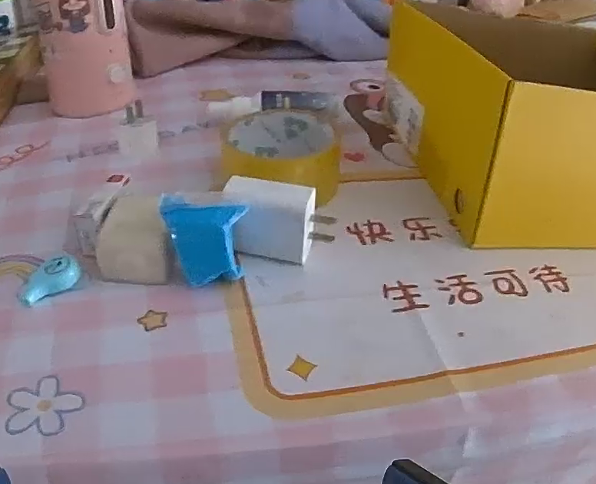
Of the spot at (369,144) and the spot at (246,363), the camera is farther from the spot at (369,144).
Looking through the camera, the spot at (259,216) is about 33.1 cm away.
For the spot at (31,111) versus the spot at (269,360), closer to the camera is the spot at (269,360).
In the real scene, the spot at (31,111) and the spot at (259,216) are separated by 34.6 cm, point to point.
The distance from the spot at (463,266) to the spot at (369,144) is 16.8 cm.
